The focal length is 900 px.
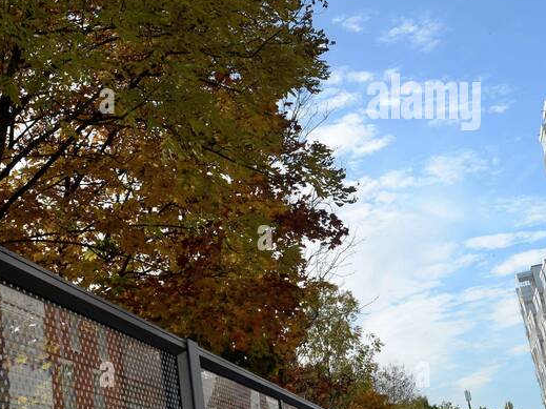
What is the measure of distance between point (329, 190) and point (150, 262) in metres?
3.49

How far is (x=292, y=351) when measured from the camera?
23.7 meters

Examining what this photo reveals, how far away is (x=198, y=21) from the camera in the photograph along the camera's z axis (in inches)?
450

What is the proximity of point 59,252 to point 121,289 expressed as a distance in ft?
3.58

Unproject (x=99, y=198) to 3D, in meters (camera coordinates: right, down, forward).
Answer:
(-2.66, -0.12, 14.86)

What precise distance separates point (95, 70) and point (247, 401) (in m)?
5.43

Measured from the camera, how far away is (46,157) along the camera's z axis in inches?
543

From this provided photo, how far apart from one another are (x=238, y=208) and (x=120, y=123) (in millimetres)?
2158

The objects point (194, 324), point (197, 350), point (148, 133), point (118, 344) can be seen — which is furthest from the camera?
point (194, 324)

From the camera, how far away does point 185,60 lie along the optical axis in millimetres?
11532

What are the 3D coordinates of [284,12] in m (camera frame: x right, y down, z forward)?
(0.17, -2.71, 12.71)

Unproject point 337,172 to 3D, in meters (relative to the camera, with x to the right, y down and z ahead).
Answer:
(0.94, -0.46, 13.12)

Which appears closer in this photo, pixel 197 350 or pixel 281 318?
pixel 197 350

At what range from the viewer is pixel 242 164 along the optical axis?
39.5ft

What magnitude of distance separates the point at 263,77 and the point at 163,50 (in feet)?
4.91

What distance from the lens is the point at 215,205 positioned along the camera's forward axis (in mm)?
13093

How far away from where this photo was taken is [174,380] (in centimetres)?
519

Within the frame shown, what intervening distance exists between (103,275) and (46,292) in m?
10.2

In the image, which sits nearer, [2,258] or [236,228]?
[2,258]

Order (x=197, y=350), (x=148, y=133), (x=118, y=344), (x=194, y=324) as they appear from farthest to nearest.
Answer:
(x=194, y=324) → (x=148, y=133) → (x=197, y=350) → (x=118, y=344)

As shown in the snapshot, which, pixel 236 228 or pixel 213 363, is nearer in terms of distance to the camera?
pixel 213 363

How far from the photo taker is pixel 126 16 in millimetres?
10583

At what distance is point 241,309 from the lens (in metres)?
14.9
